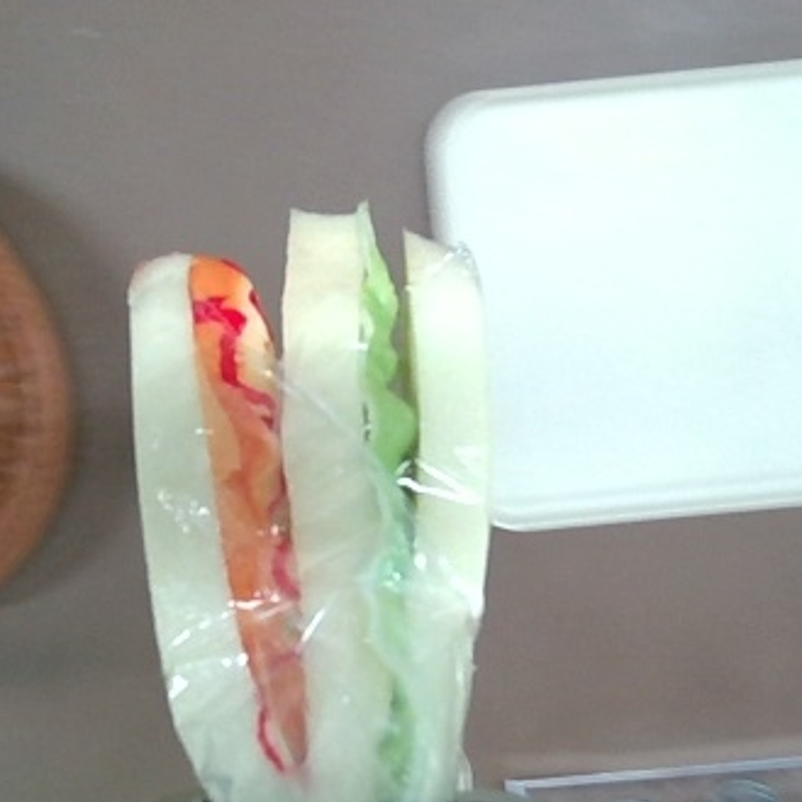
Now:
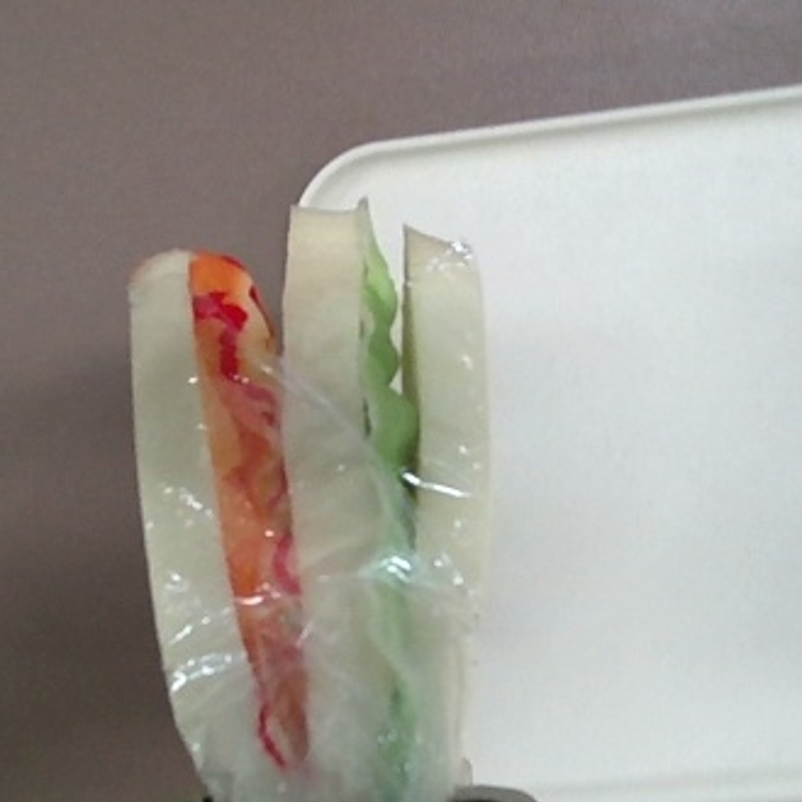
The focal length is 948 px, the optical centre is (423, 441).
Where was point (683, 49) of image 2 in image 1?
[663, 47]
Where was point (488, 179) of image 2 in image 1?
[552, 115]
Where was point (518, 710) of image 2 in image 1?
[554, 442]
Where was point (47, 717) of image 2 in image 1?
hidden
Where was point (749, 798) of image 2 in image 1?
[691, 499]
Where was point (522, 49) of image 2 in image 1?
[575, 42]
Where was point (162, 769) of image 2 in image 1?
hidden
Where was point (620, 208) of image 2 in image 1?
[626, 135]
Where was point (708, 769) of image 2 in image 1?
[667, 480]
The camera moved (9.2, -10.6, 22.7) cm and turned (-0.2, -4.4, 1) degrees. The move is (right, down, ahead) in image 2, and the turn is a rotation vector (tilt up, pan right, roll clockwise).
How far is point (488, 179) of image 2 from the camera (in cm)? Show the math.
Match in image 1: (552, 115)
Lens distortion: small
Without the rotation = (552, 115) rotated by (0.2, 4.4, -1) degrees = (621, 104)
Shift in x = 621 − 488 = 133 px
Pixels from centre = 621 − 423 = 198 px
Depth = (focal length × move right − pixels from centre × move ahead) ÷ shift = (948 × 9.2 − 198 × 22.7) ÷ 133 = (8721.6 − 4494.6) ÷ 133 = 4227 ÷ 133 = 31.8 cm
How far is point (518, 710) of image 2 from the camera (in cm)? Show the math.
Match in image 1: (554, 442)
Lens distortion: small
Without the rotation = (554, 442) rotated by (0.2, 4.4, -1) degrees = (629, 436)
Shift in y = 436 − 710 = -274 px
Pixels from centre = 436 − 441 = -5 px
Depth = (focal length × move down − pixels from centre × move ahead) ÷ shift = (948 × (-10.6) − (-5) × 22.7) ÷ (-274) = (-10048.8 − (-113.5)) ÷ (-274) = -9935.3 ÷ (-274) = 36.3 cm
